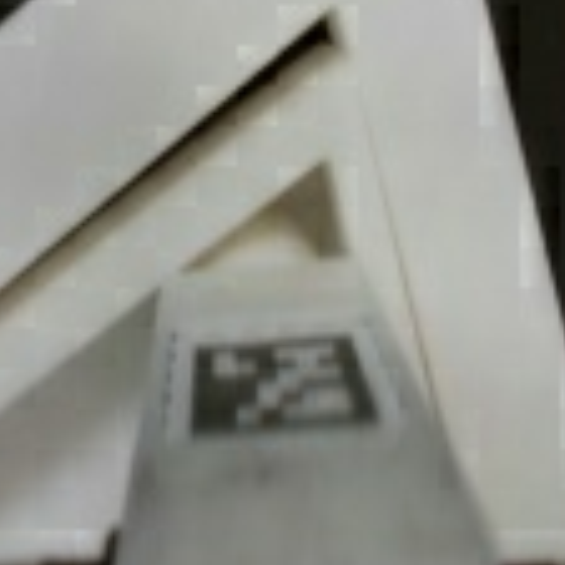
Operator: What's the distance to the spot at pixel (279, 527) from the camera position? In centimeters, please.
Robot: Maybe 6.6 centimeters.
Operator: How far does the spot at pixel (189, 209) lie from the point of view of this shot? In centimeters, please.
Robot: 12.3 centimeters from the camera.
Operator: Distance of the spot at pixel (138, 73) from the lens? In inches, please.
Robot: Depth: 4.7 inches.
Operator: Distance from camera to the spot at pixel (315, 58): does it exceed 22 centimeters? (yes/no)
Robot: no
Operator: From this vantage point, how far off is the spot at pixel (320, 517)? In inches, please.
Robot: Roughly 2.6 inches from the viewpoint.
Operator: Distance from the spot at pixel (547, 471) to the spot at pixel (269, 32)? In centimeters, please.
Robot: Approximately 6.0 centimeters.
